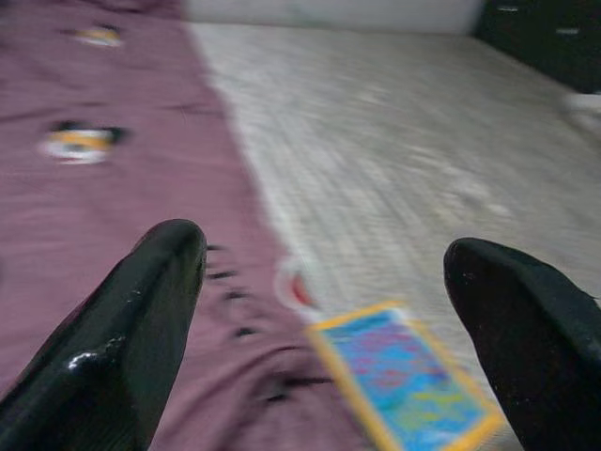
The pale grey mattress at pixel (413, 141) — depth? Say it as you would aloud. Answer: eighty-eight centimetres
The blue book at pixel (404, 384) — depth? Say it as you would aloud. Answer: forty-two centimetres
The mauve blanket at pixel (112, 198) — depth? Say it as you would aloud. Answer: fifty-five centimetres
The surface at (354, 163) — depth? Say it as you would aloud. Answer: seventy-seven centimetres
